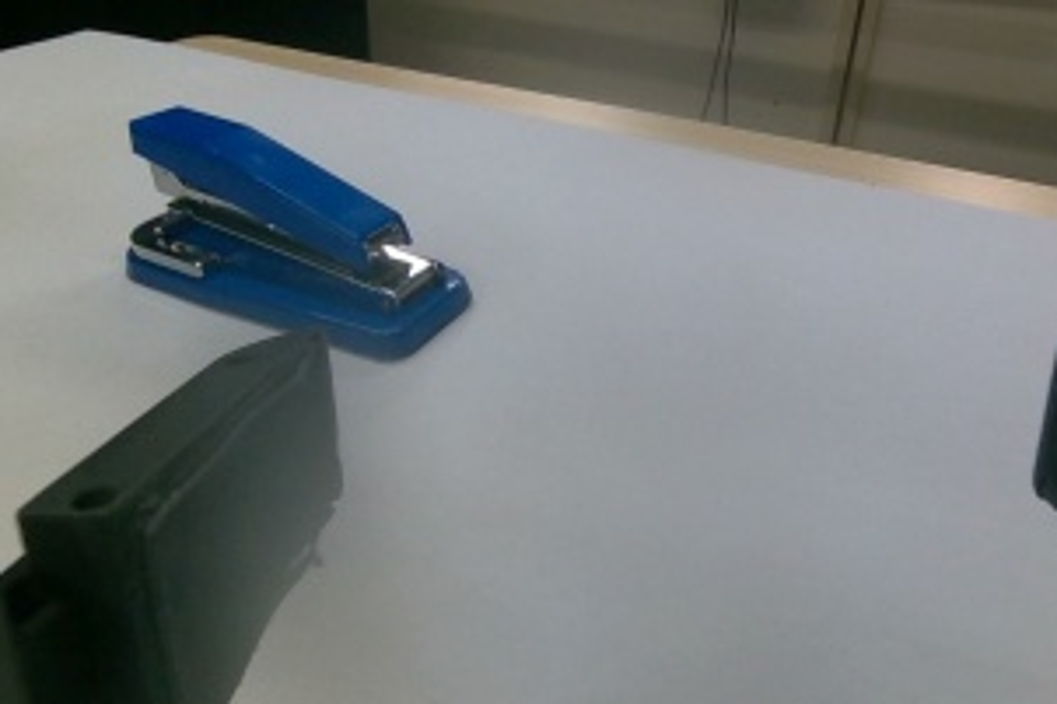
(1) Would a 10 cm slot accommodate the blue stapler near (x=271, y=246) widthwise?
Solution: yes
